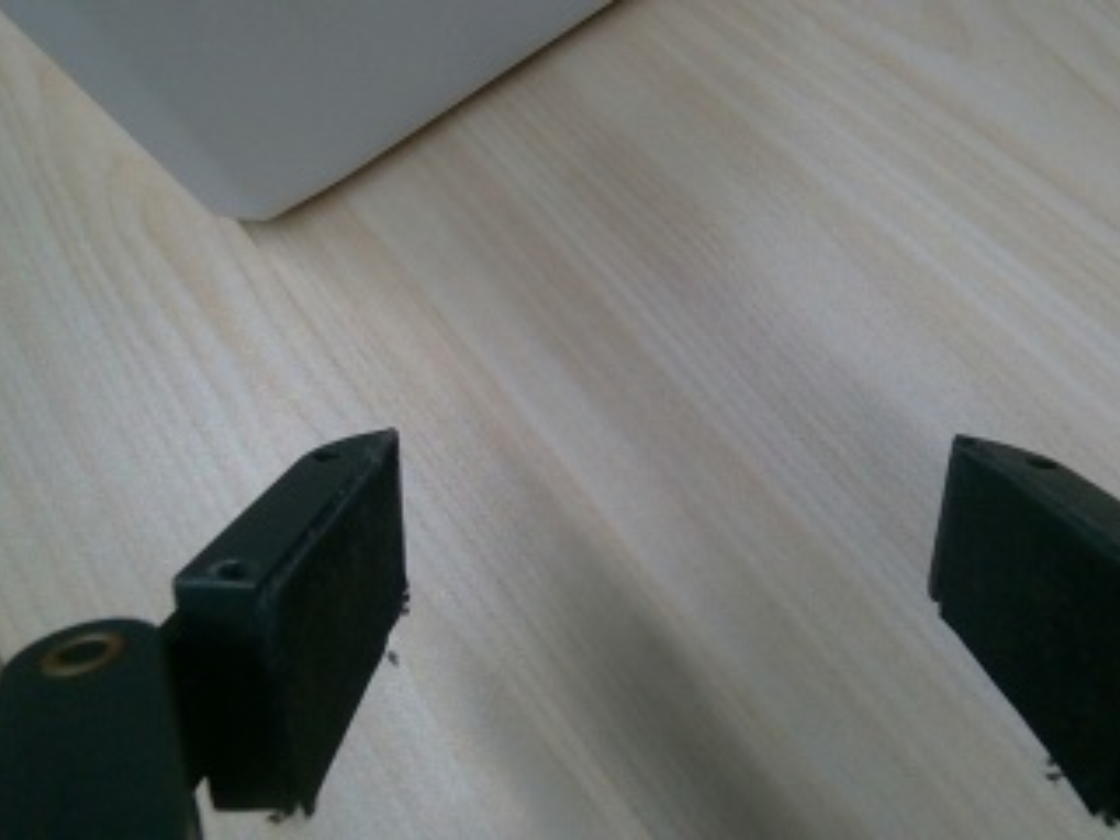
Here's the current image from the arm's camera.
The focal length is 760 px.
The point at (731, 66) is 0.0 cm above the work surface.
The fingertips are 3.6 cm off the work surface.
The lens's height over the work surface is 14.5 cm.
